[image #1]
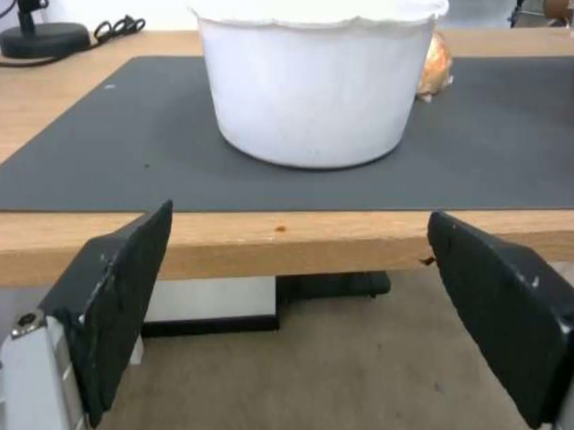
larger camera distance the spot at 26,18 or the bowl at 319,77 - the spot at 26,18
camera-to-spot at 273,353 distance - 109.2 centimeters
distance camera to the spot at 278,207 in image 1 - 24.5 centimeters
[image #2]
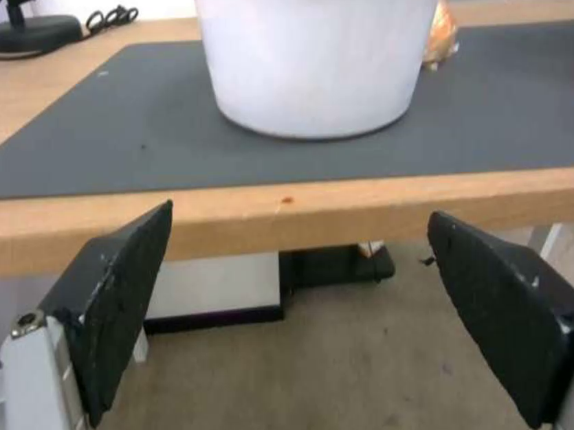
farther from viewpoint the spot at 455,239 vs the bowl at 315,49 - the bowl at 315,49
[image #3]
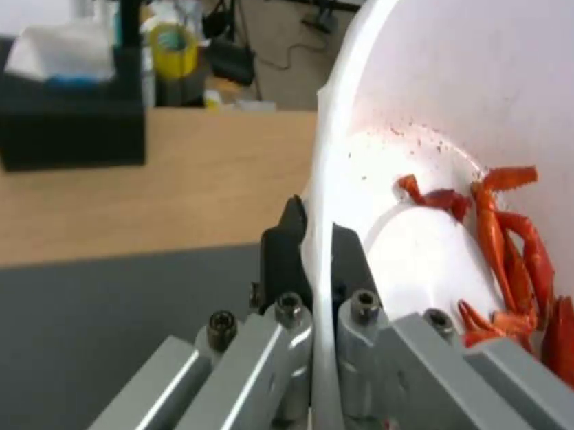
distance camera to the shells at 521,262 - 20.8 centimeters
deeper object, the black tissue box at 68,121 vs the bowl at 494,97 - the black tissue box
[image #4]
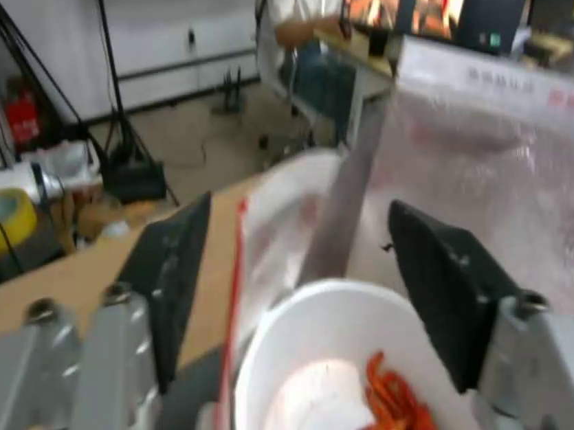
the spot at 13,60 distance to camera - 215.4 centimeters
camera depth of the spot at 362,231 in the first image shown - 23.0 centimeters
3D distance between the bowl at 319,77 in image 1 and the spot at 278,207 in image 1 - 7.4 centimeters
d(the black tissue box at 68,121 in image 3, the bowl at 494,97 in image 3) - 49.3 centimeters
